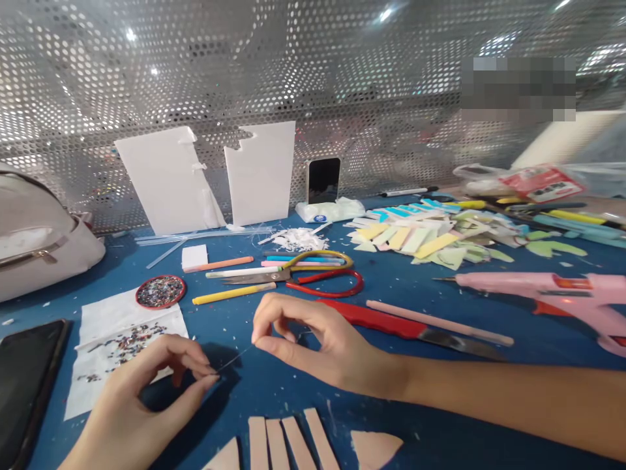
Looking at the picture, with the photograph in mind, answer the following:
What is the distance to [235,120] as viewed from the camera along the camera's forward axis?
398 millimetres

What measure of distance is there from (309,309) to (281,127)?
40.0cm

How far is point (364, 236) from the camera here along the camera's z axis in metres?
0.44

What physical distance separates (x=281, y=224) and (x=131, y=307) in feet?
1.14

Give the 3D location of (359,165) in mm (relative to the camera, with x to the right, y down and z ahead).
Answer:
(107, -237, 604)

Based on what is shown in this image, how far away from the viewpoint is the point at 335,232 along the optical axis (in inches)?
18.32

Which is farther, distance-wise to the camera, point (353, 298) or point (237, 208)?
point (237, 208)

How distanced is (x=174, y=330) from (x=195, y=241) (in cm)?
22.1

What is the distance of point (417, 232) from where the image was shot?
0.42m

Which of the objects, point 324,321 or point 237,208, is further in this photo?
point 237,208

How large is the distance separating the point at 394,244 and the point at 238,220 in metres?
0.29

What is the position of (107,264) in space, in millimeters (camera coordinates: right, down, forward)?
(-378, 78, 275)

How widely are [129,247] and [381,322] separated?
1.495 feet

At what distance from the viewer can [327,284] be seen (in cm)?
33.1

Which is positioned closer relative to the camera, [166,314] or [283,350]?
[283,350]

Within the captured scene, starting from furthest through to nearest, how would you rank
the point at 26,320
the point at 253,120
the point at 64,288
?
1. the point at 253,120
2. the point at 64,288
3. the point at 26,320

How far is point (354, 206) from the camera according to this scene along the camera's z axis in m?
0.52

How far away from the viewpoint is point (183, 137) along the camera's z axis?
11.85 inches

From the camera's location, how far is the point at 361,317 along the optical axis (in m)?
0.28

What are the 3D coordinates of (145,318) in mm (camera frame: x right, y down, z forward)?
(-212, 152, 212)

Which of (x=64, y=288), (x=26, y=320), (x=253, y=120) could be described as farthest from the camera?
(x=253, y=120)

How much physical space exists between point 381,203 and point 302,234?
0.902 ft

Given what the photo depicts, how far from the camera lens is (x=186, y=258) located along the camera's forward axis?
0.32 meters
